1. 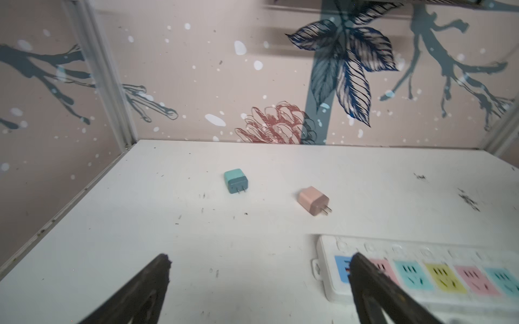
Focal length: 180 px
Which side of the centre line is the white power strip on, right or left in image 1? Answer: right
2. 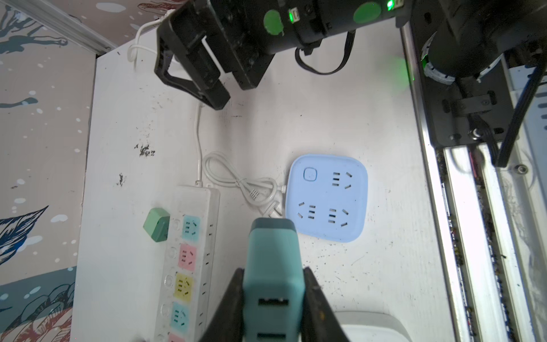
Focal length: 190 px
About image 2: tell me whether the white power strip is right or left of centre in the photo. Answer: left
